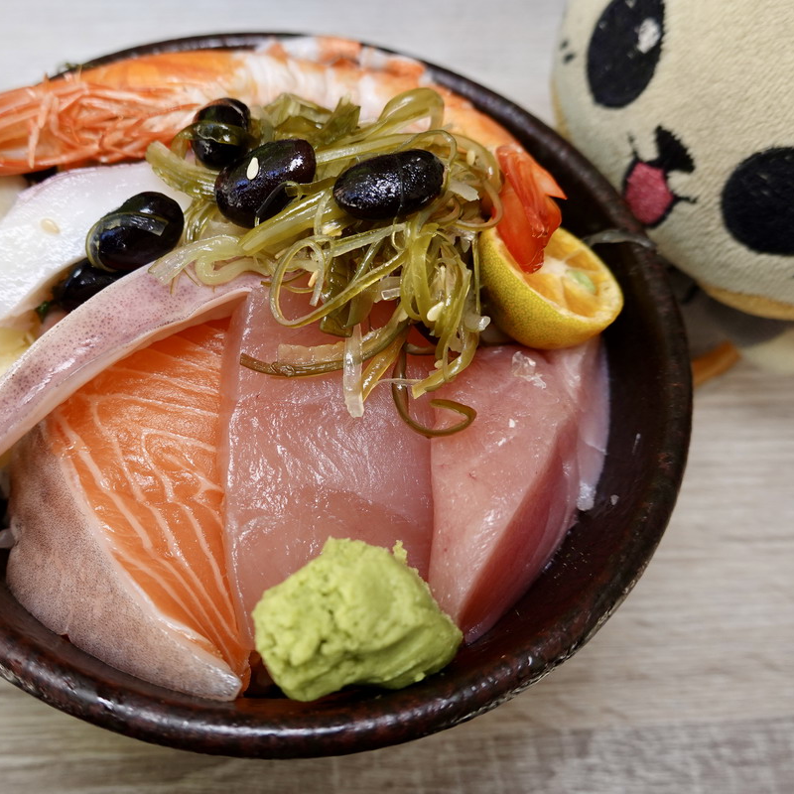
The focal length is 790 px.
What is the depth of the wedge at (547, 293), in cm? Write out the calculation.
Edge pixels: (483, 288), (621, 289)
Real size ≈ 2.5 cm
Apparent size = √((621 - 483)² + (289 - 288)²) = 138 px
Distance = focal length · real size / apparent size = 790 · 2.5 / 138 = 14.3 cm
